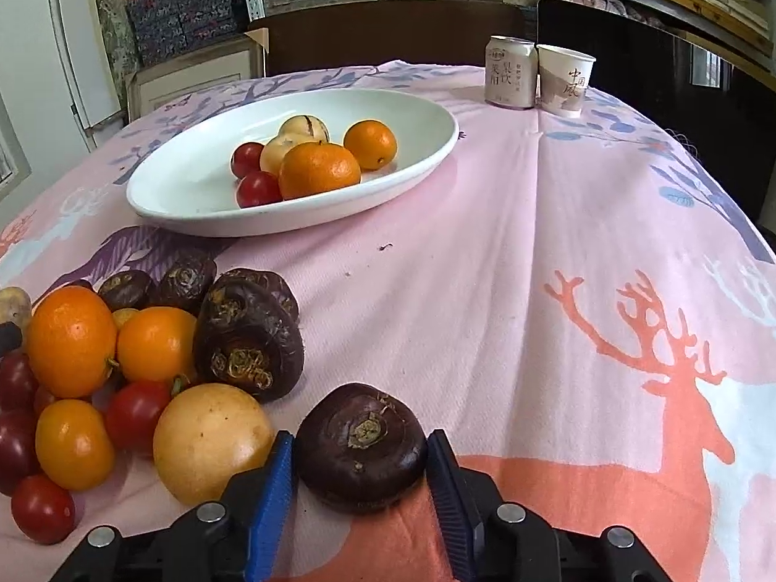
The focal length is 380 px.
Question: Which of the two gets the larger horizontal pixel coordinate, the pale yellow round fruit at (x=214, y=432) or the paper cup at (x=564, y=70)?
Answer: the paper cup

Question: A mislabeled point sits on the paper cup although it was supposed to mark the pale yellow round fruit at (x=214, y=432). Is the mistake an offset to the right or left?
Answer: right

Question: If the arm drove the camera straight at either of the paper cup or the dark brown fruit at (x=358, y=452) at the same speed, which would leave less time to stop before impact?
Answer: the dark brown fruit

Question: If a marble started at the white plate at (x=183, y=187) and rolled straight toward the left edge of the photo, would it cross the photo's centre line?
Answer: no

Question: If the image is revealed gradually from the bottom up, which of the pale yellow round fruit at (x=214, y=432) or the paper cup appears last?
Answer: the paper cup

